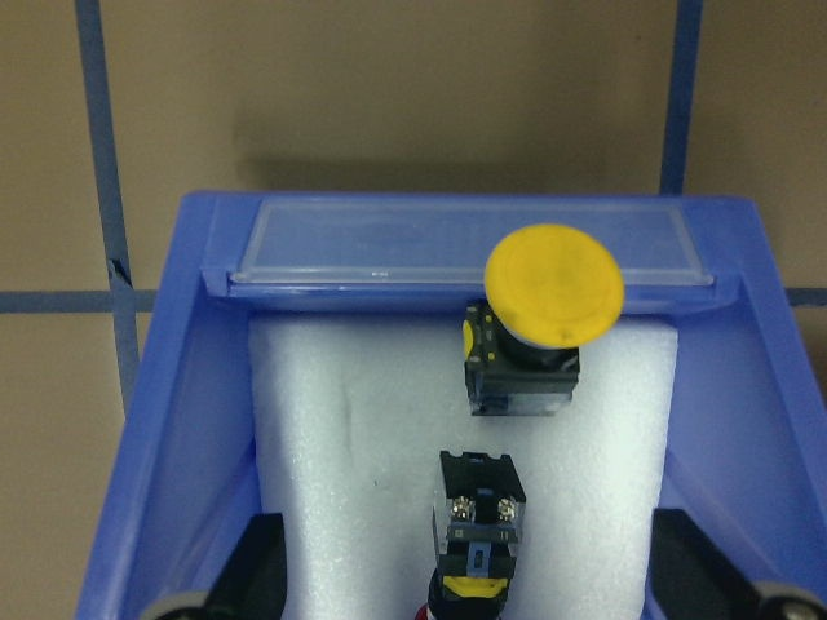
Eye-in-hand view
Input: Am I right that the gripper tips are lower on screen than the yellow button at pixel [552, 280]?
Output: Yes.
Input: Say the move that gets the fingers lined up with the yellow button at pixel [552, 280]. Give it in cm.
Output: Right: 2.4cm; up: 6.5cm.
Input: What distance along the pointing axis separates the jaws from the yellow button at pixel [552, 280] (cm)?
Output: 1.1cm.
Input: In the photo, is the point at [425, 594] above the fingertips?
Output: No.
